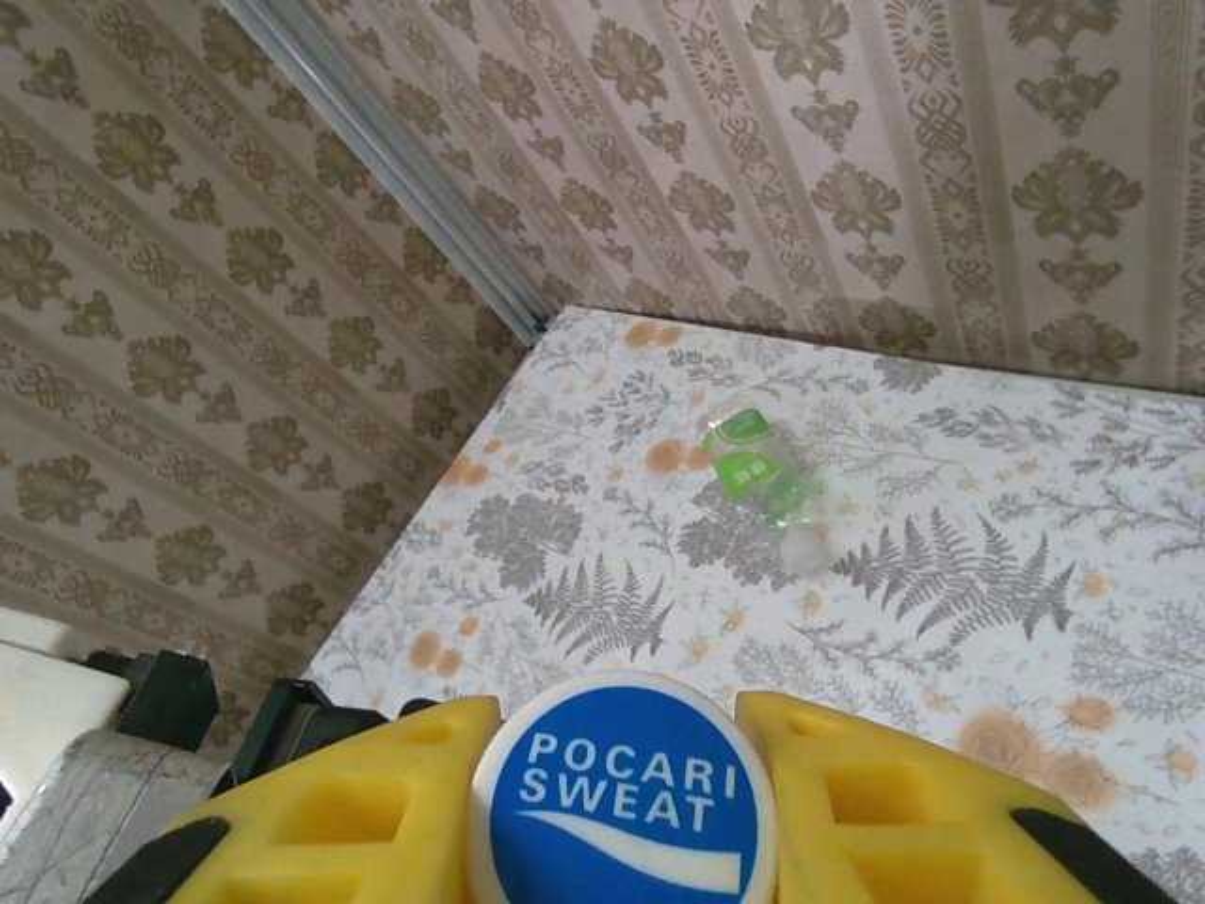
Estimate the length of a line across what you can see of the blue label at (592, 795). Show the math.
Actual span: about 2.4 cm
Edges: (494, 795), (752, 795)
Span in the image = 752 - 494 = 258 px
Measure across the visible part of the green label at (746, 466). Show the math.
Actual span: about 4.1 cm
Edges: (721, 482), (767, 455)
Span in the image = sqrt((767 - 721)^2 + (482 - 455)^2) = 53 px
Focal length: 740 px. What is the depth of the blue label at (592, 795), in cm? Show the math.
Depth = focal length * actual span / span in the image = 740 * 2.4 / 258 = 6.9 cm
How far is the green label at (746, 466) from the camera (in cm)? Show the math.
Depth = focal length * actual span / span in the image = 740 * 4.1 / 53 = 57.2 cm
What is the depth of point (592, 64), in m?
0.555
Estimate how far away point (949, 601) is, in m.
0.501
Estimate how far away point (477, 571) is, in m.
0.750
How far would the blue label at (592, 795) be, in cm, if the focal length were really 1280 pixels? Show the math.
Depth = focal length * actual span / span in the image = 1280 * 2.4 / 258 = 11.9 cm
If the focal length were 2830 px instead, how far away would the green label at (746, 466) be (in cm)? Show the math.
Depth = focal length * actual span / span in the image = 2830 * 4.1 / 53 = 218.9 cm
